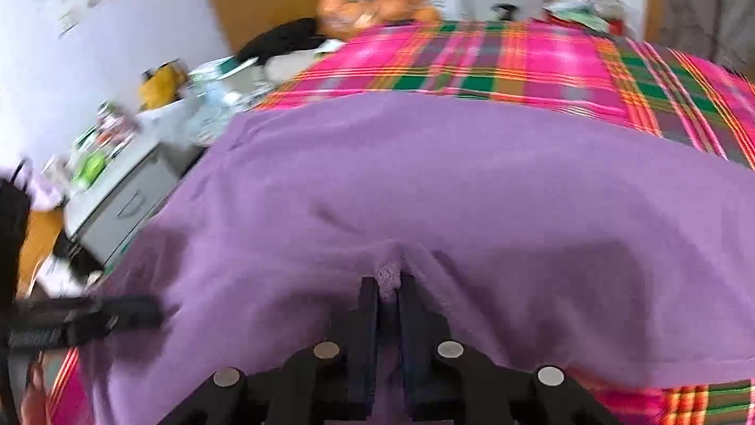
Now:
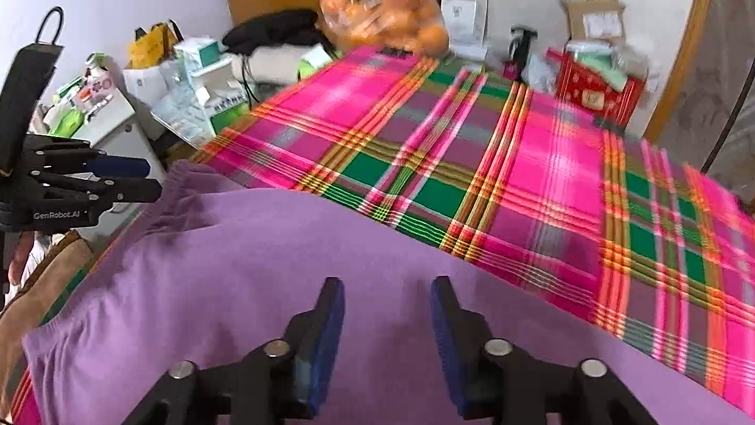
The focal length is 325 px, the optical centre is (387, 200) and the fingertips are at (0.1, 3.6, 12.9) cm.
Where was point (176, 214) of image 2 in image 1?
[246, 140]
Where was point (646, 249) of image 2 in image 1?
[657, 94]
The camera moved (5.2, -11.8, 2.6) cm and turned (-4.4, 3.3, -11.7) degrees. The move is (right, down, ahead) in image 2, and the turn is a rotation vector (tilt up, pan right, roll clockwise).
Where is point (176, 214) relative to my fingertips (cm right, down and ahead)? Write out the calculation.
In image 1: (246, 140)
Lens distortion: too large to triangulate
Depth ~ 25.1 cm
Right of the camera ~ -19.3 cm
Down from the camera ~ 1.3 cm
From the fingertips = (right, down, depth) - fingertips = (-19.3, 1.3, 25.1) - (0.1, 3.6, 12.9) = (-19.4, -2.3, 12.2) cm
Between the fingers? no
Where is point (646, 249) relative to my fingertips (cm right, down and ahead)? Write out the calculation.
In image 1: (657, 94)
Lens distortion: too large to triangulate
Depth ~ 22.4 cm
Right of the camera ~ 23.7 cm
Down from the camera ~ 4.4 cm
From the fingertips = (right, down, depth) - fingertips = (23.7, 4.4, 22.4) - (0.1, 3.6, 12.9) = (23.6, 0.8, 9.5) cm
Between the fingers? no
